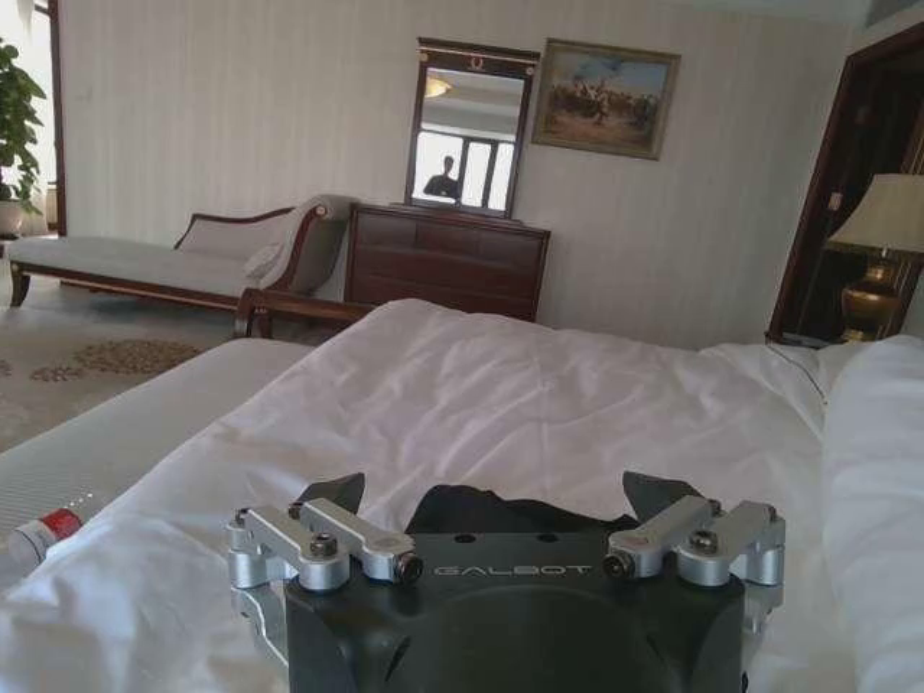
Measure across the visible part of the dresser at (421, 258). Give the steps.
Actual size ≈ 111.5 cm
Edge pixels: (348, 251), (542, 270)
Size in pixels = √((542 - 348)² + (270 - 251)²) = 195 px
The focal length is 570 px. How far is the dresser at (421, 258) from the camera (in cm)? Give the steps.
Distance = focal length · actual size / size in pixels = 570 · 111.5 / 195 = 325.9 cm
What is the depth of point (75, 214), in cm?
381.0
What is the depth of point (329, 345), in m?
1.184
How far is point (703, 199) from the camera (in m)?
3.499
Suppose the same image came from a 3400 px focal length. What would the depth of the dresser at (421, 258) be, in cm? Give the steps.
Distance = focal length · actual size / size in pixels = 3400 · 111.5 / 195 = 1944.1 cm
